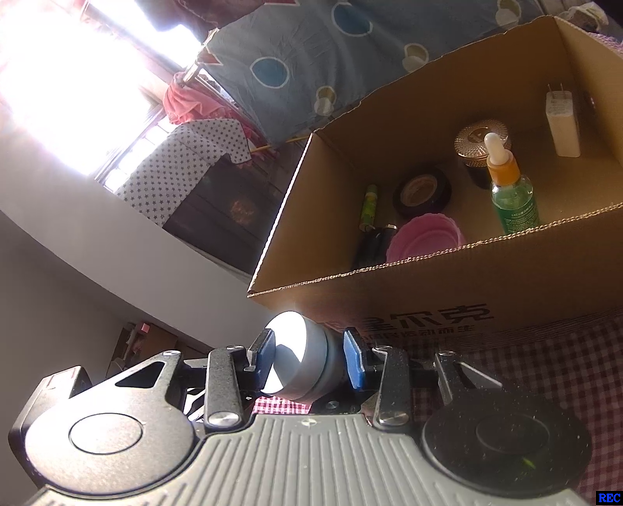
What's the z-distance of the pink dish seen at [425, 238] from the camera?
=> 237 mm
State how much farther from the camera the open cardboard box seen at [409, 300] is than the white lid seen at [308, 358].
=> 23 mm
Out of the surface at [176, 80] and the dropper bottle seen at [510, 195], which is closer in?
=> The dropper bottle seen at [510, 195]
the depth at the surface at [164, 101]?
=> 1488 mm
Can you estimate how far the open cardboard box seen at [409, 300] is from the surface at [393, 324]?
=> 44 mm
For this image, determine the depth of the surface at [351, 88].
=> 1269 mm
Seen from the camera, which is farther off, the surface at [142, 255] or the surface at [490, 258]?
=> The surface at [142, 255]
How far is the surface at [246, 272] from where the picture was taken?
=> 1161 mm
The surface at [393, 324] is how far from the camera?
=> 185 mm
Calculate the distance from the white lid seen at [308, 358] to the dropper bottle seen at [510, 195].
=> 151 mm
